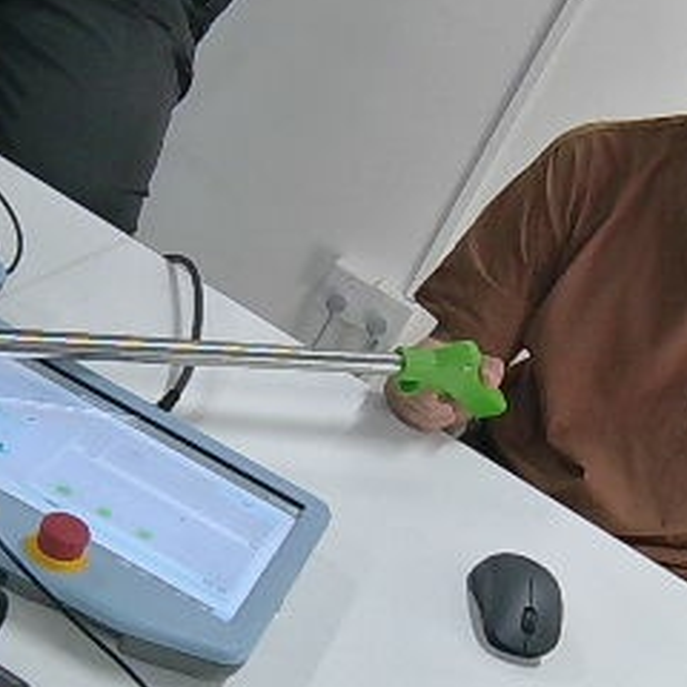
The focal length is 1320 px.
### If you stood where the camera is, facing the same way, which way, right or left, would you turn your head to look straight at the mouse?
Right.

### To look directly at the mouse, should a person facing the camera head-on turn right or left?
Left.

